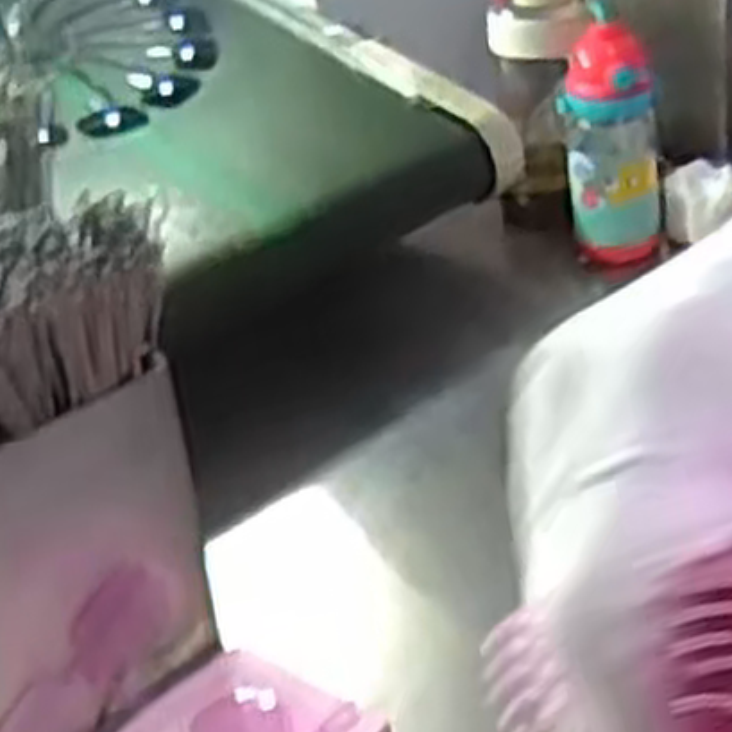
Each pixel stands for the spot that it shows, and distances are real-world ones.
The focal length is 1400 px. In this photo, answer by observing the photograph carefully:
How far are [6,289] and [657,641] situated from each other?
48.7 cm

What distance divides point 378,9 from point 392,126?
29.6 centimetres

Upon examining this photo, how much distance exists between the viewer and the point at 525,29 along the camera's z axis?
118.9cm

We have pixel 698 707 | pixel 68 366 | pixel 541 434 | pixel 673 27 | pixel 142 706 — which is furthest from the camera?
pixel 673 27

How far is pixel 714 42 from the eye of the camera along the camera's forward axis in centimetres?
128.9

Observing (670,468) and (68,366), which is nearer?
(670,468)

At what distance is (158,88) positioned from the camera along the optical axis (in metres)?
1.237

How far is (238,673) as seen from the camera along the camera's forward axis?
0.853 m

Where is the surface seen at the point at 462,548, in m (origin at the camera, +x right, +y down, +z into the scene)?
(0.070, 0.129, 1.013)

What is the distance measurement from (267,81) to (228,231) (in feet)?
0.682

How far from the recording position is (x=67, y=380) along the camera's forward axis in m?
0.729

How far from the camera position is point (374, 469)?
101.6cm

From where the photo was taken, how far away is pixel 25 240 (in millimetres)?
656

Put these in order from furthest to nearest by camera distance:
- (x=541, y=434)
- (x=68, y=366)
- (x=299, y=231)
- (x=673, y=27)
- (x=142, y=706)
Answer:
(x=673, y=27) → (x=299, y=231) → (x=142, y=706) → (x=68, y=366) → (x=541, y=434)

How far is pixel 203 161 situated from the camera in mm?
1126

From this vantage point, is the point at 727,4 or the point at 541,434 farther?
the point at 727,4

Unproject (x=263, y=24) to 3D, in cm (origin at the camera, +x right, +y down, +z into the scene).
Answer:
(-9.7, -32.4, 132.4)

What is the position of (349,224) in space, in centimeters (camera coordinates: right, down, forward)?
(-1.3, -11.7, 116.1)

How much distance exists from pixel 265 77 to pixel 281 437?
31.7 centimetres

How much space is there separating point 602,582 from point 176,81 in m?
1.091

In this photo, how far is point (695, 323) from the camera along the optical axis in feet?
0.725

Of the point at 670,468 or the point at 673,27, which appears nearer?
the point at 670,468

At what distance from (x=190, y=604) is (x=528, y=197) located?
0.554 meters
